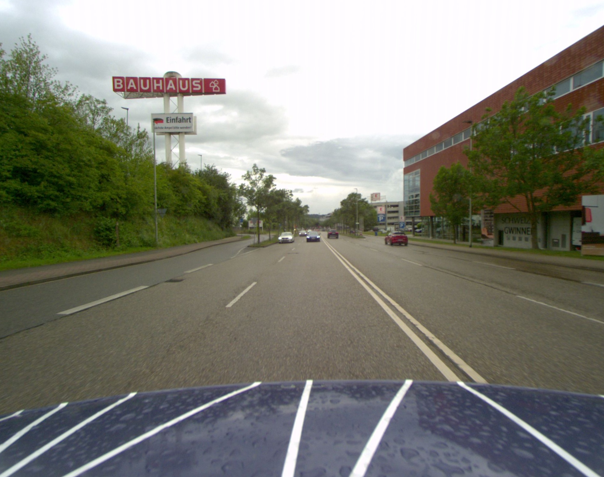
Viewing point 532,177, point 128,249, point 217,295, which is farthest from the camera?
point 128,249

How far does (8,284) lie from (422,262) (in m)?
15.8

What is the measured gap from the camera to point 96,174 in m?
19.2

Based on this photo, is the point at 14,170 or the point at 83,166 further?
the point at 83,166

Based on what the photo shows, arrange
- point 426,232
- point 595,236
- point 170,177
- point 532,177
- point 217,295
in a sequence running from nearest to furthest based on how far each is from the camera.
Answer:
point 217,295
point 595,236
point 532,177
point 170,177
point 426,232

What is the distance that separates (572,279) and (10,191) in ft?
75.0

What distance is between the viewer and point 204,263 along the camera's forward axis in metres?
16.1

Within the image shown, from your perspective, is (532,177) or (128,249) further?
(128,249)

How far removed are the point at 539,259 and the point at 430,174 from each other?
3615 cm

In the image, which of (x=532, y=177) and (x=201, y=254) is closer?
(x=532, y=177)

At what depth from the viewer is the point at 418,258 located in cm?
1671

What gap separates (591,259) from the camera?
1368 centimetres

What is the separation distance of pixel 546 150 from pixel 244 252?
21566mm

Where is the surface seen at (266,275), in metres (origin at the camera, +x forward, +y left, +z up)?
(11.16, 1.33, -1.41)

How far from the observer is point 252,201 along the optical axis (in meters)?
29.9

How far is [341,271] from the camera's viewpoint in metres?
11.4

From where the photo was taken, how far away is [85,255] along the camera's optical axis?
16.4m

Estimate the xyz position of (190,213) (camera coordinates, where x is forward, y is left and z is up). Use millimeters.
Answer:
(37486, 14050, 3159)

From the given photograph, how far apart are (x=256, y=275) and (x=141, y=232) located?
16640 millimetres

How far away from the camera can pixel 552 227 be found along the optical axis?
2803 centimetres

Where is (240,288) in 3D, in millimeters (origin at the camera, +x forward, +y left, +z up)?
(8918, 1820, -1502)

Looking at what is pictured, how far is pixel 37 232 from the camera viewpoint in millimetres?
14517

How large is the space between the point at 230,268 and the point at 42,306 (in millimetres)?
7071
